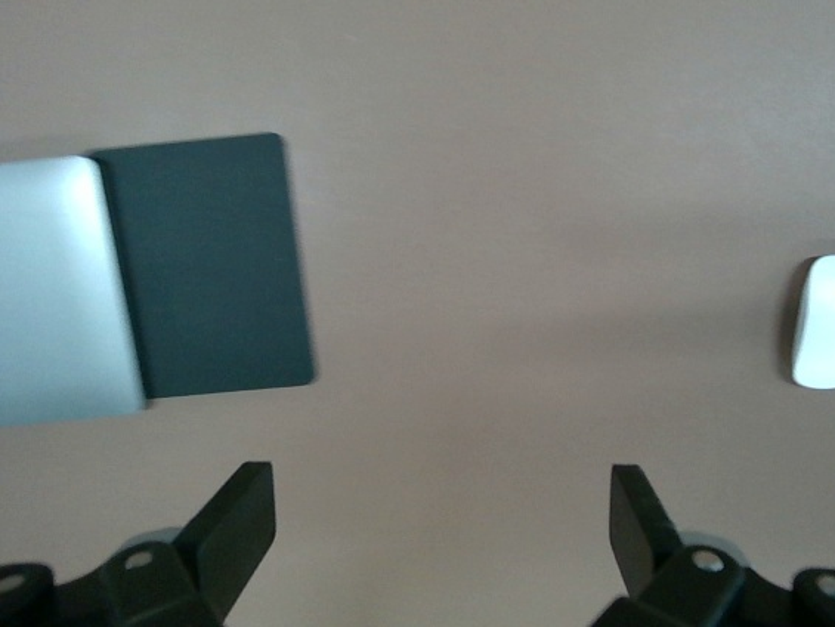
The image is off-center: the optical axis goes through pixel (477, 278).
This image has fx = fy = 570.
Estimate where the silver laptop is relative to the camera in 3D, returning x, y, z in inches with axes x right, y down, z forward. (-13.2, 2.2, 18.3)
